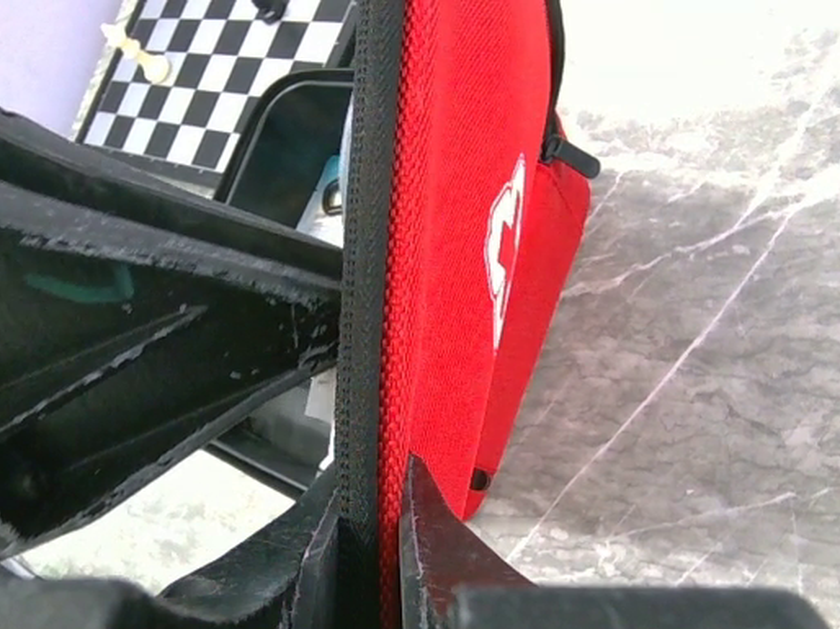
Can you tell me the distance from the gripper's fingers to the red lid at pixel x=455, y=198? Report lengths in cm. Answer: 6.3 cm
